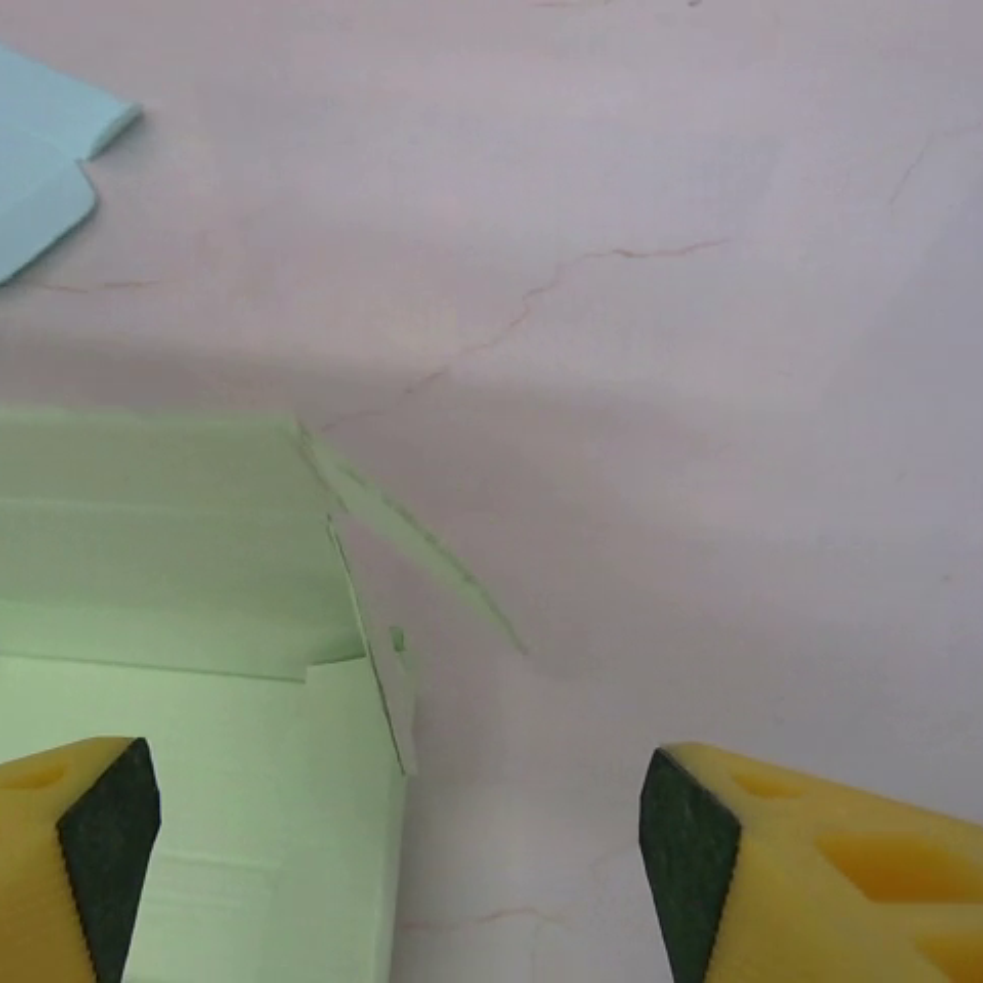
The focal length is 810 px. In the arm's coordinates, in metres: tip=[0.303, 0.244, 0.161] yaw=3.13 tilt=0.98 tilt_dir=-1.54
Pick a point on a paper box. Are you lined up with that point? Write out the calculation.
Paper box: at (93, 574)
Spot straight below the gripper: (423, 870)
Error right in the picture ≈ -0.074 m
Error up in the picture ≈ 0.055 m
Picture right, in the arm's axes = (cos(yaw), sin(yaw)) = (cos(3.13), sin(3.13)) = (-1.000, 0.012)
Picture up, in the arm's axes = (-sin(yaw), cos(yaw)) = (-0.012, -1.000)
Move = error right · picture right + error up · picture up = -0.074 · (-1.000, 0.012) + 0.055 · (-0.012, -1.000) = (0.073, -0.056) m
Target = tip + move = (0.303, 0.244) + (0.073, -0.056) = (0.376, 0.188) m
Length of the move = √(0.073² + (-0.056)²) = 0.092 m
Lined up (within 0.02 m)? 0.092 ≥ 0.02, so no
